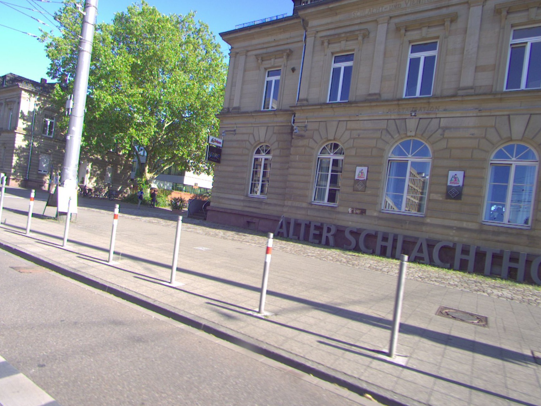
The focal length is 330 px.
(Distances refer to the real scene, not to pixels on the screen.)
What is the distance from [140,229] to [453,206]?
1132cm

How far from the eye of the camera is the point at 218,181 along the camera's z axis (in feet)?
61.5

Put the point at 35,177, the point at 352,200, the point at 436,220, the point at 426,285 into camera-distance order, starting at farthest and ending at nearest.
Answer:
the point at 35,177 → the point at 352,200 → the point at 436,220 → the point at 426,285

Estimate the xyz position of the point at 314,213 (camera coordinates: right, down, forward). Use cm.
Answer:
(195, 46, 1472)

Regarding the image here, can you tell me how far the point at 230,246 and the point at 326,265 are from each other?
127 inches

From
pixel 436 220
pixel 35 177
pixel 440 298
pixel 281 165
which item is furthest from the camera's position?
pixel 35 177

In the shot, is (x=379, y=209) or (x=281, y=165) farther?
(x=281, y=165)

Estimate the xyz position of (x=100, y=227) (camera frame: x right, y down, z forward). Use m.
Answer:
(-5.96, 0.82, 11.79)

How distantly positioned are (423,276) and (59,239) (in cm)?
976

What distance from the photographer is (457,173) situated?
11740 mm

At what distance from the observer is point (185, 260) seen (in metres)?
7.80

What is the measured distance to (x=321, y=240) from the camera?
1459 centimetres

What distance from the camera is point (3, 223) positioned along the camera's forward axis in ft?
33.2

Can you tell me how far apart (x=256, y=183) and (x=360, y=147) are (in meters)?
5.97

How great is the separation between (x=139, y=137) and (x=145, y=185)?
26.8 feet

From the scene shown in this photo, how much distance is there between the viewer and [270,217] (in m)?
16.5

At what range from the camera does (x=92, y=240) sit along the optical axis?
29.3 ft

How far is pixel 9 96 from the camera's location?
35978mm

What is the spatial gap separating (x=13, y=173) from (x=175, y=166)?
60.6 ft

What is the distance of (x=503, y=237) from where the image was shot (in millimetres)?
10833

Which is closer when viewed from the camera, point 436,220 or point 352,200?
point 436,220

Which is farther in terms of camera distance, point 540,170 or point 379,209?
point 379,209

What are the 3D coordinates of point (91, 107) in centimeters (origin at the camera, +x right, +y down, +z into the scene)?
(-1767, -908, 3332)
